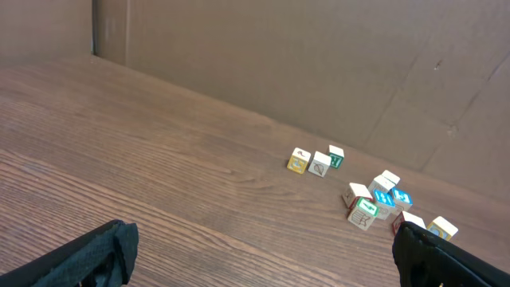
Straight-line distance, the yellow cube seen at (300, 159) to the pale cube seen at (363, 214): 13.3cm.
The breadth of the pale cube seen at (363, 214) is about 3.1cm.
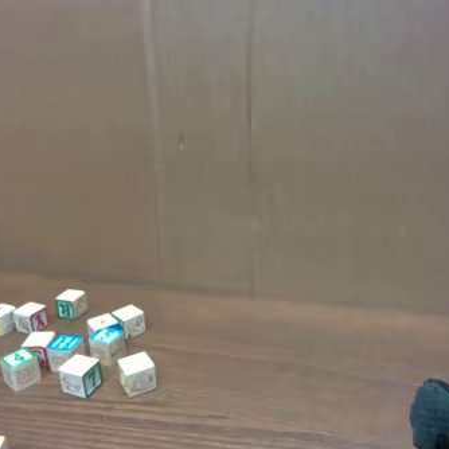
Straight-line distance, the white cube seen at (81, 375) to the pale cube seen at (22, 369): 7.5cm.
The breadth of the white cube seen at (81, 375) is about 4.3cm.
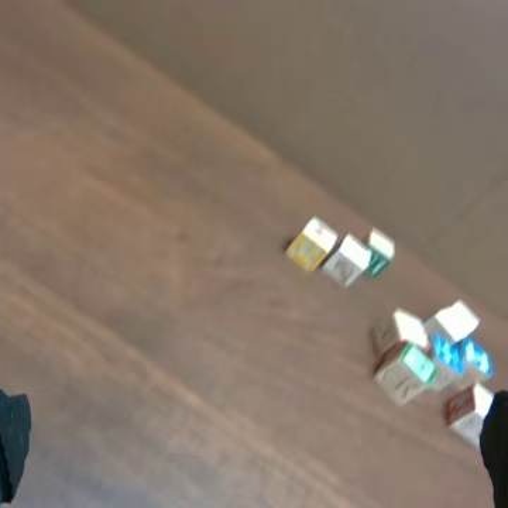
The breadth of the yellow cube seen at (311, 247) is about 3.0cm.
